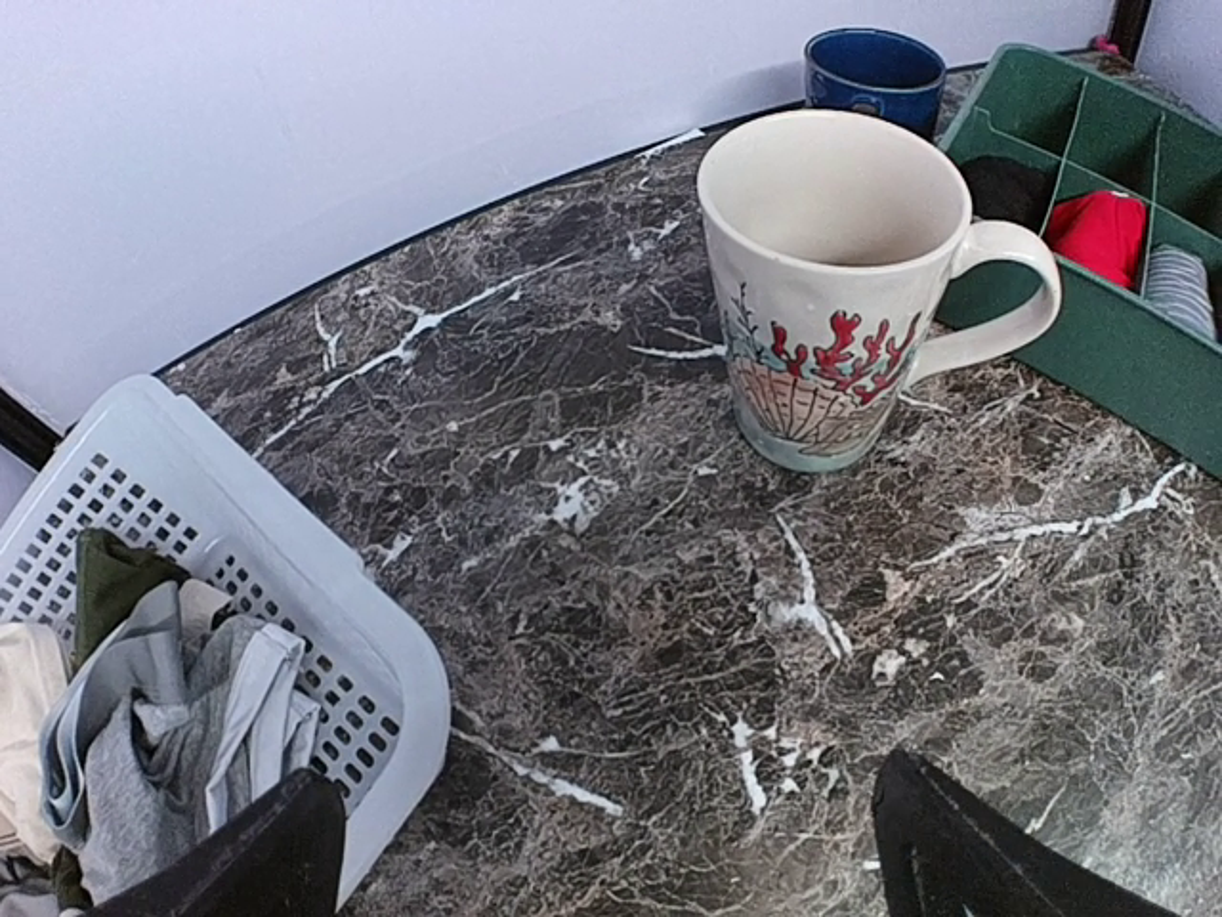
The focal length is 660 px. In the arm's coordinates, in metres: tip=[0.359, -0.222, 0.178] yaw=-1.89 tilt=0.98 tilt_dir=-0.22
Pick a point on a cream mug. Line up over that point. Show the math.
Cream mug: pixel (842, 230)
Spot straight below the gripper: (673, 817)
Offset right in the image ~ 0.092 m
Offset up in the image ~ 0.204 m
Image right, in the arm's axes = (cos(yaw), sin(yaw)) = (cos(-1.89), sin(-1.89)) = (-0.314, -0.949)
Image up, in the arm's axes = (-sin(yaw), cos(yaw)) = (0.949, -0.314)
Move = offset right * image right + offset up * image up = 0.092 * (-0.314, -0.949) + 0.204 * (0.949, -0.314) = (0.165, -0.151) m
Goal = tip + move = (0.359, -0.222) + (0.165, -0.151) = (0.524, -0.373) m
Length of the move = sqrt(0.165**2 + (-0.151)**2) = 0.224 m
Lined up already (within 0.02 m)? 0.224 >= 0.02, so no
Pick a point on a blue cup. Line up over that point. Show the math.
Blue cup: pixel (871, 71)
Spot straight below the gripper: (673, 817)
Offset right in the image ~ 0.174 m
Offset up in the image ~ 0.404 m
Image right, in the arm's axes = (cos(yaw), sin(yaw)) = (cos(-1.89), sin(-1.89)) = (-0.314, -0.949)
Image up, in the arm's axes = (-sin(yaw), cos(yaw)) = (0.949, -0.314)
Move = offset right * image right + offset up * image up = 0.174 * (-0.314, -0.949) + 0.404 * (0.949, -0.314) = (0.329, -0.292) m
Goal = tip + move = (0.359, -0.222) + (0.329, -0.292) = (0.688, -0.514) m
Length of the move = sqrt(0.329**2 + (-0.292)**2) = 0.440 m
Lined up already (within 0.02 m)? 0.440 >= 0.02, so no
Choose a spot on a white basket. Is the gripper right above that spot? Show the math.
White basket: pixel (146, 469)
Spot straight below the gripper: (673, 817)
Offset right in the image ~ -0.256 m
Offset up in the image ~ 0.149 m
Image right, in the arm's axes = (cos(yaw), sin(yaw)) = (cos(-1.89), sin(-1.89)) = (-0.314, -0.949)
Image up, in the arm's axes = (-sin(yaw), cos(yaw)) = (0.949, -0.314)
Move = offset right * image right + offset up * image up = -0.256 * (-0.314, -0.949) + 0.149 * (0.949, -0.314) = (0.222, 0.196) m
Goal = tip + move = (0.359, -0.222) + (0.222, 0.196) = (0.581, -0.026) m
Length of the move = sqrt(0.222**2 + 0.196**2) = 0.296 m
Lined up (within 0.02 m)? 0.296 >= 0.02, so no
